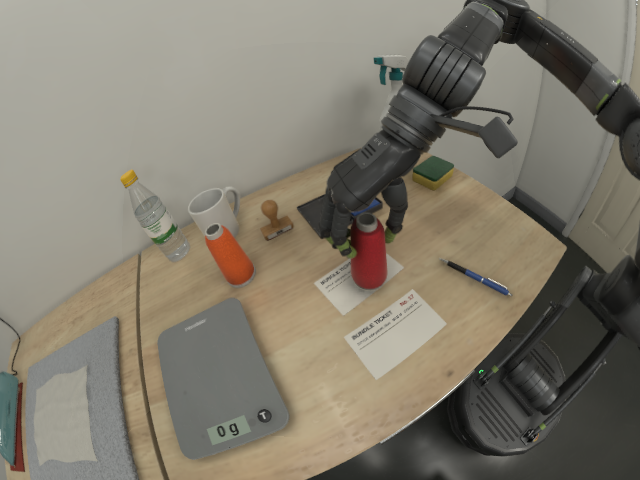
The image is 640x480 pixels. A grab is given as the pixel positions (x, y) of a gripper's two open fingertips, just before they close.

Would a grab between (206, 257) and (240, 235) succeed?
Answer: Yes

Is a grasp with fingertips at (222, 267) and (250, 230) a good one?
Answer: No

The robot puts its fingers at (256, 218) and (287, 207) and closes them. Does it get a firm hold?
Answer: Yes

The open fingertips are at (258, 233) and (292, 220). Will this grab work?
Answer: No

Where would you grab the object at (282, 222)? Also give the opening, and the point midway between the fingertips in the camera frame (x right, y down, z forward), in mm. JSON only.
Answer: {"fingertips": [[258, 220], [285, 208]], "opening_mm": 54, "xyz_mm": [-90, -48, 462]}

